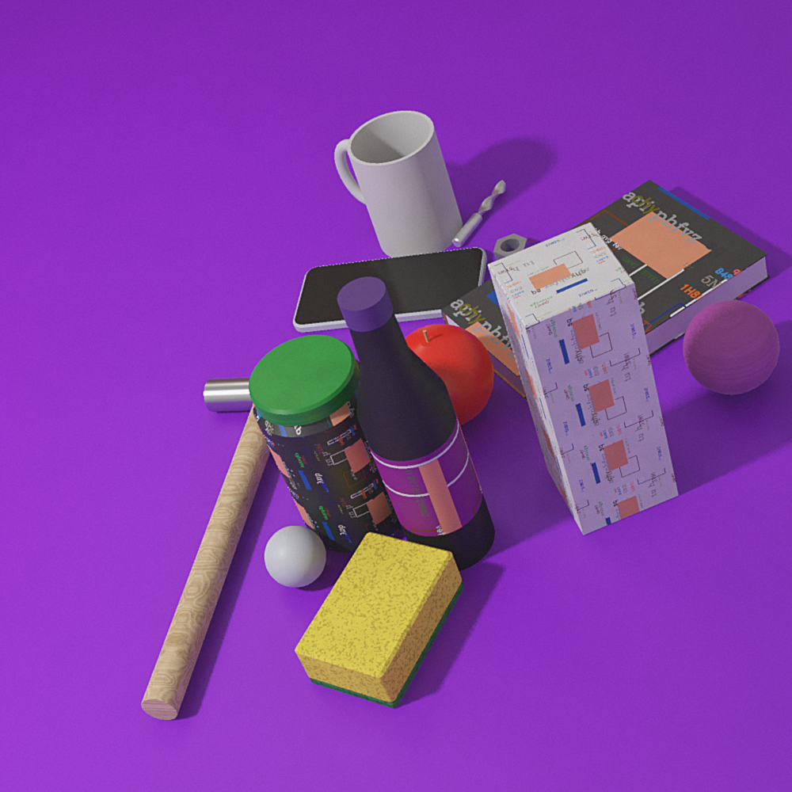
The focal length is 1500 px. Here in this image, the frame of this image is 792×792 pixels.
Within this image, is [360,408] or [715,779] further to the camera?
[360,408]

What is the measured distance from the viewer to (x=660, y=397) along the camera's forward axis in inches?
42.92

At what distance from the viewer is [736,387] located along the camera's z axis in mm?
1043

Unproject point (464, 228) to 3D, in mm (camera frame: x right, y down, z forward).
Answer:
(58, -142, 1277)

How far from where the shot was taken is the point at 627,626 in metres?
0.956

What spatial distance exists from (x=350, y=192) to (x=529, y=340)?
462mm

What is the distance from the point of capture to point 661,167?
1.279m

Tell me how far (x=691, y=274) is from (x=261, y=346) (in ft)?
1.177

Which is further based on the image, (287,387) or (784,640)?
(287,387)

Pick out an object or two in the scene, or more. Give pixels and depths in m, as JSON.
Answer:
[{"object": "ball", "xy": [731, 347], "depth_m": 1.027}, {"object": "phone", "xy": [404, 282], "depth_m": 1.249}]

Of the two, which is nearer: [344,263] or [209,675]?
[209,675]

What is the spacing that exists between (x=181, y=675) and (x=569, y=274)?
14.58 inches

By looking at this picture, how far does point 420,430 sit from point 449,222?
0.377m

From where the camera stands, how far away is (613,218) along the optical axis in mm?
1210

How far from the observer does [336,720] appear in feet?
3.165

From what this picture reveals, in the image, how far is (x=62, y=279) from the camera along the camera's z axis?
140.0cm

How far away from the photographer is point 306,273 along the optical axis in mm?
1307

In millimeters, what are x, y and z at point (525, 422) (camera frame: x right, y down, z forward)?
(96, 20, 1108)
